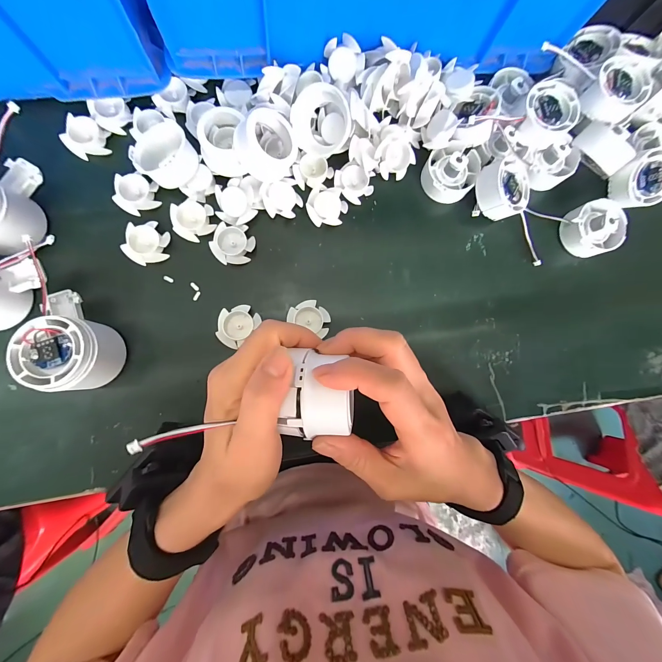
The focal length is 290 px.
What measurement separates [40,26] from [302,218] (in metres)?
0.250

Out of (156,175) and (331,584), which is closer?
(331,584)

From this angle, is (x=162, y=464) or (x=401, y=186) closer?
(x=162, y=464)

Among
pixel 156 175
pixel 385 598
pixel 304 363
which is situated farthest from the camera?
pixel 156 175

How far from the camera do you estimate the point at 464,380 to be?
0.956ft

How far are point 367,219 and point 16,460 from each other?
1.279 feet

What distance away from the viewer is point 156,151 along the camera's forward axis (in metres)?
0.271

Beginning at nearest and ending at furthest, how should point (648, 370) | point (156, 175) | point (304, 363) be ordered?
point (304, 363), point (156, 175), point (648, 370)

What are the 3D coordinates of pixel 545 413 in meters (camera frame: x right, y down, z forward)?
(0.221, 0.085, 0.297)

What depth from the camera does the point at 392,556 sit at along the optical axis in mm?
224

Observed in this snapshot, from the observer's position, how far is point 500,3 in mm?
260

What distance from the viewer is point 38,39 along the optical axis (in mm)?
239

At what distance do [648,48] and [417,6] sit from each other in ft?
0.862

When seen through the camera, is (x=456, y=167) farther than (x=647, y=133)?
No

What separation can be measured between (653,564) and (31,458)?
1.765m

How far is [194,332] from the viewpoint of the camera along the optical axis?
277 millimetres

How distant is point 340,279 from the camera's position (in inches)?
11.66

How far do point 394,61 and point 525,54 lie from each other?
0.538 feet

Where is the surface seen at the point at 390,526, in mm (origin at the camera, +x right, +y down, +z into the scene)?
(52, 171, 252)

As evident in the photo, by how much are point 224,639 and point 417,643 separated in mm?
117

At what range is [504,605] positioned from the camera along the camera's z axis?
21.4 cm

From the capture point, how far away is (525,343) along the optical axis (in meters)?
0.302

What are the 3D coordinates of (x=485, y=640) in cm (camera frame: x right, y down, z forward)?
(9.1, 18.1, 16.9)
